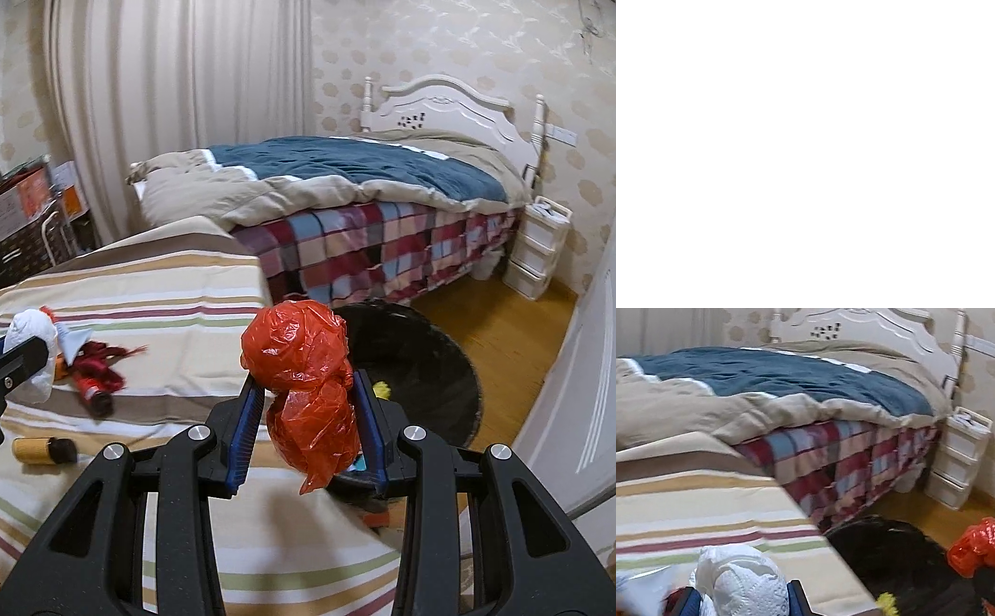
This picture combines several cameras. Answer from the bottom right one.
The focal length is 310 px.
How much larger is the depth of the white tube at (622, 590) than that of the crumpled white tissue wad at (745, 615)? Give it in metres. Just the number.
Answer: 0.07
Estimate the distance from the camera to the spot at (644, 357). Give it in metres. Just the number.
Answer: 1.29
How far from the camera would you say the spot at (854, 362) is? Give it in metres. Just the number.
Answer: 1.87
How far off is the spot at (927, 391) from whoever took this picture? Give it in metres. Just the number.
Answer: 1.62
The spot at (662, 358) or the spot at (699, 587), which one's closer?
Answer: spot at (699, 587)
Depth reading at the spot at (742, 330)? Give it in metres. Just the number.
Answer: 2.64
